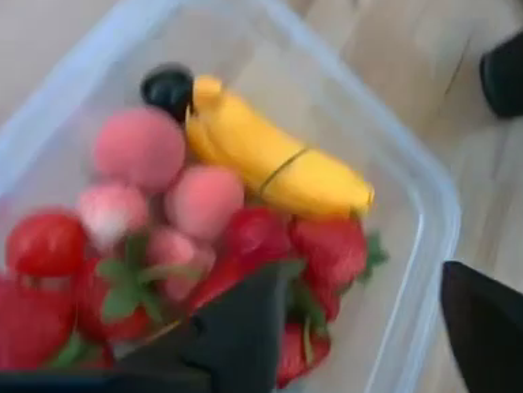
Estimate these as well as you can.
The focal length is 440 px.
In this image, the red strawberry seen at (x=12, y=318) sits on the gripper's left.
Moving straight along its axis, the tool tip reaches the level of the produce seen at (x=206, y=195) after 7cm.
The gap from the gripper tips to the yellow banana seen at (x=307, y=183) is around 9cm.
Along its own axes, the gripper should go toward the toy fruit seen at (x=139, y=137) by 8cm to the left and 2cm up.
In the wrist camera frame, the gripper points at the red strawberry seen at (x=12, y=318) by going down.
From the hand's current position, the produce seen at (x=206, y=195) is to the left.
